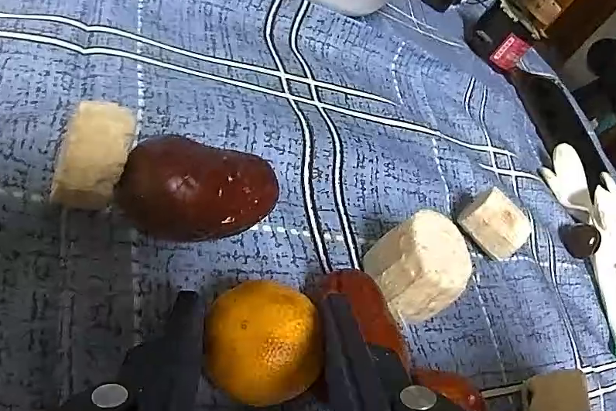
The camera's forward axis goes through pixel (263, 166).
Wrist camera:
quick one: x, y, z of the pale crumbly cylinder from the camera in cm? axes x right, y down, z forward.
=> -4.3, -0.7, 11.8
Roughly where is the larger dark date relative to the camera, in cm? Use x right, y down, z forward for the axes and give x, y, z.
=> -1.7, 0.1, 13.0
